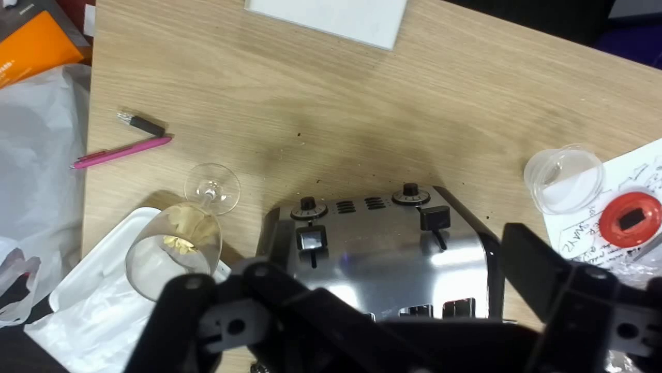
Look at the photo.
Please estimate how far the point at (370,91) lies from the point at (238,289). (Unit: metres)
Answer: 0.435
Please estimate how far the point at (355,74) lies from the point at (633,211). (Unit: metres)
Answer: 0.493
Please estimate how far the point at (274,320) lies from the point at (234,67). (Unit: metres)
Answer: 0.435
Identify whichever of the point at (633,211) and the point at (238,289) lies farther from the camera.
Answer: point at (633,211)
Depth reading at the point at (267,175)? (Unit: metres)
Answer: 0.534
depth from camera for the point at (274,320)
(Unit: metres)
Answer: 0.102
